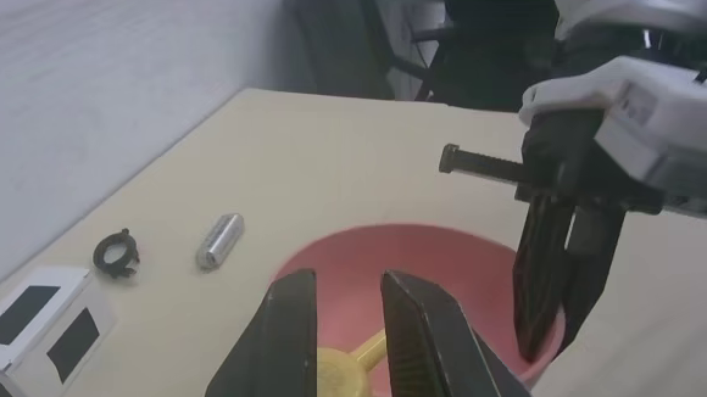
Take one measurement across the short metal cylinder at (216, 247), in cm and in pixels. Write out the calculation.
Actual size: about 6.9 cm
Edges: (203, 269), (238, 214)
Apparent size = sqrt((238 - 203)^2 + (269 - 214)^2) = 65 px
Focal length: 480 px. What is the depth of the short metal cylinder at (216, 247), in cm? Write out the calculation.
Depth = focal length * actual size / apparent size = 480 * 6.9 / 65 = 51.0 cm
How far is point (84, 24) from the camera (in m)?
0.601
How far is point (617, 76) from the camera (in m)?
0.158
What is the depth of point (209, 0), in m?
0.770
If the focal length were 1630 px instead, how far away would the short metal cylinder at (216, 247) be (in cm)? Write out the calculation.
Depth = focal length * actual size / apparent size = 1630 * 6.9 / 65 = 173.0 cm
